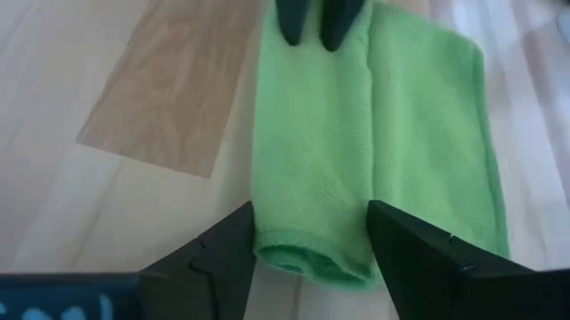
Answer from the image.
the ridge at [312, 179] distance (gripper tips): 1.3 cm
